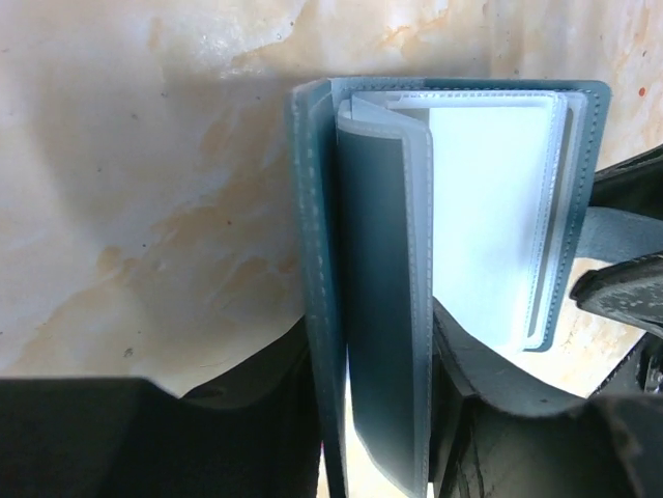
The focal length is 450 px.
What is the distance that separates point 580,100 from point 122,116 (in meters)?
0.119

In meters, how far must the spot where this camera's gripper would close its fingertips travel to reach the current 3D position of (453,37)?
0.096

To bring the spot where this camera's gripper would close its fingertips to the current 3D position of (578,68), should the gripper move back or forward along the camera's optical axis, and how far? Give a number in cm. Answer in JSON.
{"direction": "forward", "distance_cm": 5.1}

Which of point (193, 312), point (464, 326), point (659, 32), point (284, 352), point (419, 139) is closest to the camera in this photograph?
point (419, 139)

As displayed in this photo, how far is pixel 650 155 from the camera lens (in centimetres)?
14.1

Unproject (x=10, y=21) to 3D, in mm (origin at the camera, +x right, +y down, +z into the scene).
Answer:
(-59, -42, 89)

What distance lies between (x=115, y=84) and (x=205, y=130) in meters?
0.021

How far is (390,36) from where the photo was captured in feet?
0.445

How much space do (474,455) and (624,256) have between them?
0.111m

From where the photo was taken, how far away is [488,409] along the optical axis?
6.3cm

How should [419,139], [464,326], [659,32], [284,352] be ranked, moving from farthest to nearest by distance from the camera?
[659,32], [464,326], [284,352], [419,139]

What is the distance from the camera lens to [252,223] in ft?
0.424

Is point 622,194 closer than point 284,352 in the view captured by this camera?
No

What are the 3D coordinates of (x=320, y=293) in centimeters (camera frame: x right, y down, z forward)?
(-0.2, 0.8, 7.8)

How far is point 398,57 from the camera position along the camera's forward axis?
5.52 inches

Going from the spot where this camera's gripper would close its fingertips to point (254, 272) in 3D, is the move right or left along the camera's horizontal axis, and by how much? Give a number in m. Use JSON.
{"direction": "left", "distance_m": 0.038}

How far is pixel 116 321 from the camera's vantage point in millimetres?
116

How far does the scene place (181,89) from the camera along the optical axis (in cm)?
10.8

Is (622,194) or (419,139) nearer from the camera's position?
(419,139)

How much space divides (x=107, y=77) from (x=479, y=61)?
12.4cm

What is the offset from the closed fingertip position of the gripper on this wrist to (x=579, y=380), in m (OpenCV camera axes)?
(0.174, 0.081, 0.175)

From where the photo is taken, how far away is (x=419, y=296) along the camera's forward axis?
0.083 metres

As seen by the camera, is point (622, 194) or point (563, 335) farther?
point (563, 335)

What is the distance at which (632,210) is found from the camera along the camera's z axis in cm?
14.8

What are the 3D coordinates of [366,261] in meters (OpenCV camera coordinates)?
(0.007, 0.003, 0.087)

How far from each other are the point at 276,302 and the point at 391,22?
93 millimetres
